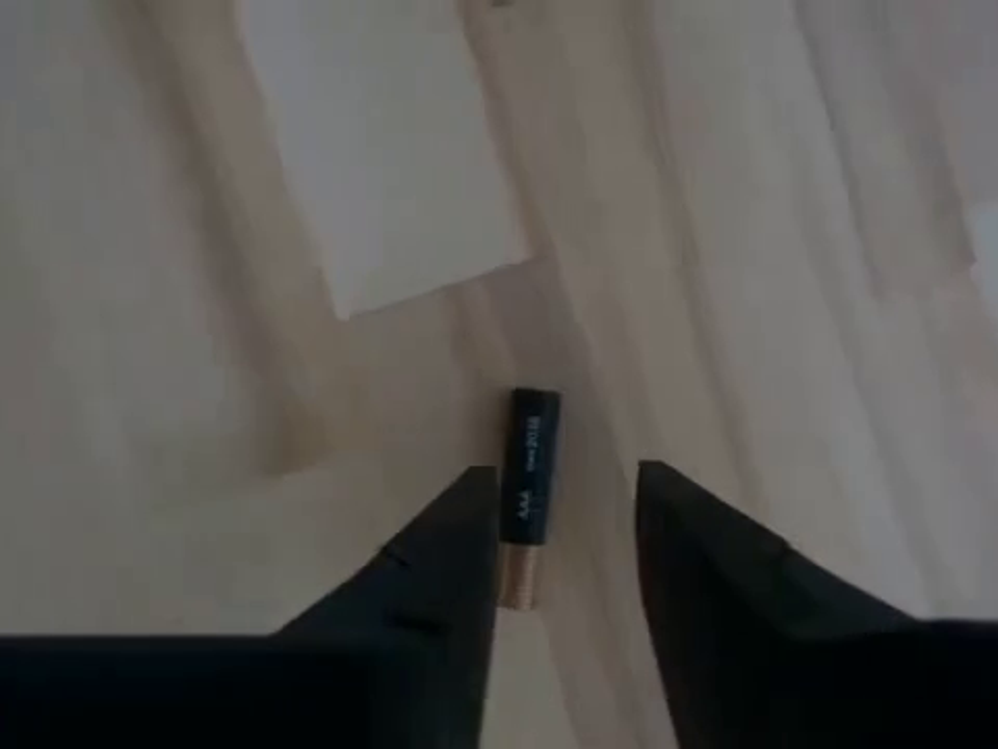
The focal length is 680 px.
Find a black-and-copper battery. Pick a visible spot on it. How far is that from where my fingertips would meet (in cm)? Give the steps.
Where the fingertips would meet: pixel (553, 492), depth: about 10.9 cm
Black-and-copper battery: pixel (535, 404), depth: about 13.3 cm
Forward = object depth - fingertip depth = 13.3 - 10.9 = 2.4 cm
Right of the fingertips: about -0.1 cm
Down from the fingertips: about -1.3 cm
Total distance = sqrt(forward^2 + right^2 + down^2) = sqrt(2.4^2 + (-0.1)^2 + (-1.3)^2) = 2.7 cm
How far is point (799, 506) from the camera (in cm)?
14.4
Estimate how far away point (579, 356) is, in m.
0.14
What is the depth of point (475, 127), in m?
0.14
